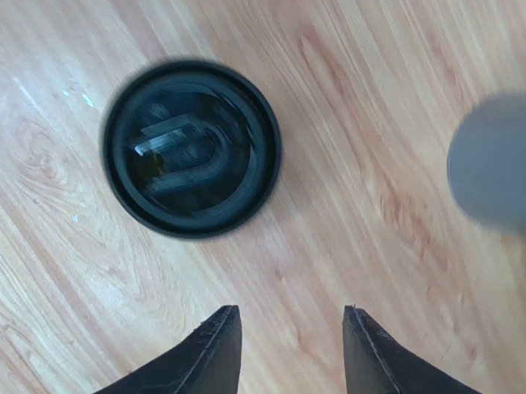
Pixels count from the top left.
[request] width of the black lid?
A. 7.0 inches B. 14.7 inches C. 3.3 inches
[reply] C.
